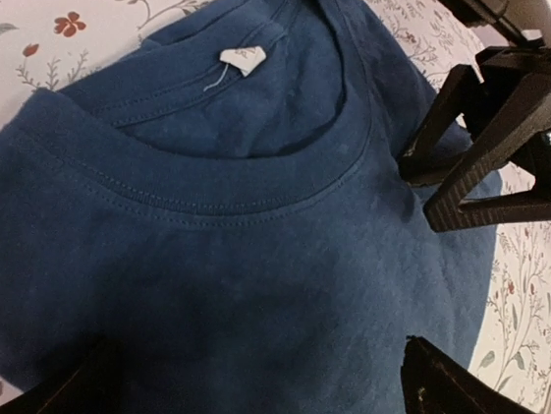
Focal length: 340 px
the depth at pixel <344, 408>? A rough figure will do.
Pixel <344, 408> sits about 5 in away.

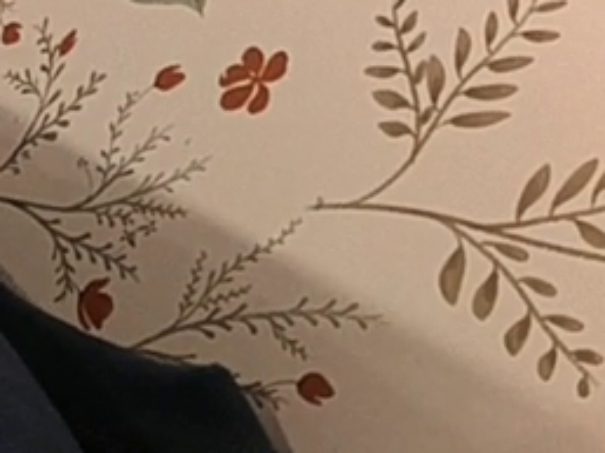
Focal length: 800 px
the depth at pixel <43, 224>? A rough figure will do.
Pixel <43, 224> sits about 7 in away.

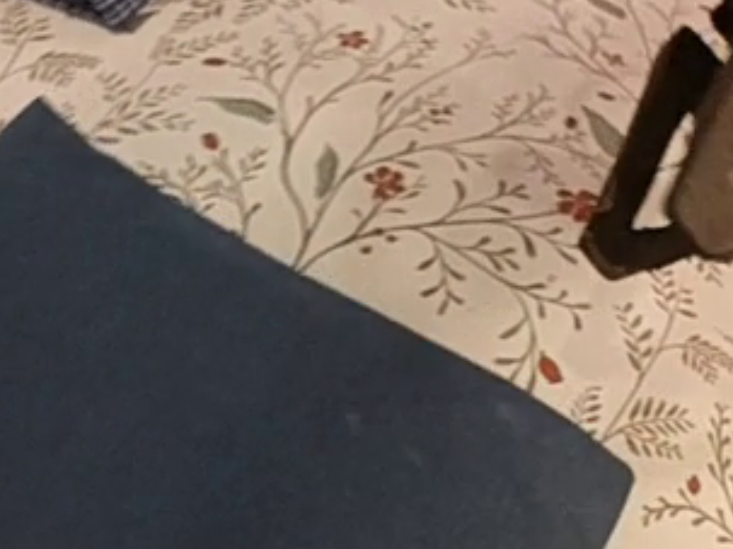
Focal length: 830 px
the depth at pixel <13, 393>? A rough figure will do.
Pixel <13, 393> sits about 8 in away.

